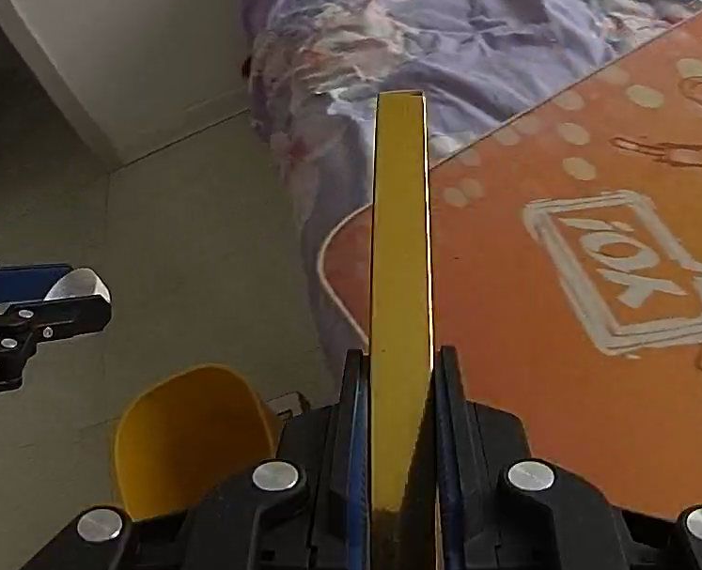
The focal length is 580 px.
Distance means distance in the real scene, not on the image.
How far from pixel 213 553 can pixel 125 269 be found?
1391mm

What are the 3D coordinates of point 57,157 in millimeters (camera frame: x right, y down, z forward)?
(-996, -399, 1734)

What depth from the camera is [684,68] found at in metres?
0.270

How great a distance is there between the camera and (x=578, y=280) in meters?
0.218

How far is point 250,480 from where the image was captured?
0.082 m

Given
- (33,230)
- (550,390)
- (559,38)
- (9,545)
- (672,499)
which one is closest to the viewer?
(672,499)

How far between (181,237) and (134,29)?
0.531 meters

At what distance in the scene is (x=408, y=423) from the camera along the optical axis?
0.350 feet

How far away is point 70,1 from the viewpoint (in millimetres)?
1147

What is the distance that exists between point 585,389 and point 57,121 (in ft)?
7.000

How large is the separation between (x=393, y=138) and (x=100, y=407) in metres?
1.205

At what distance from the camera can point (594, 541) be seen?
65 mm

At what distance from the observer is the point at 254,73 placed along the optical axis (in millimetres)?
855

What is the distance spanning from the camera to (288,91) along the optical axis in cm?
76.5

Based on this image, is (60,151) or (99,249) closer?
(99,249)

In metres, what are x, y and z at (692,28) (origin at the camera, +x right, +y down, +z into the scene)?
(0.212, -0.157, 0.289)

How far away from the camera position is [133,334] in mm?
1236

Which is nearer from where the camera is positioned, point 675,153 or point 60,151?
point 675,153

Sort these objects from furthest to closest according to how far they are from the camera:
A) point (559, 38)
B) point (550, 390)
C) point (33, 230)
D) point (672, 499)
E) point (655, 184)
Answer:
point (33, 230)
point (559, 38)
point (655, 184)
point (550, 390)
point (672, 499)

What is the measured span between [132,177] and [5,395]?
69.8 centimetres

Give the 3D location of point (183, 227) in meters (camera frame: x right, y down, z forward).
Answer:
(-0.409, -0.133, 1.365)

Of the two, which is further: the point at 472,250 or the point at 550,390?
the point at 472,250

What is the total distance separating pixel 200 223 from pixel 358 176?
2.775 feet
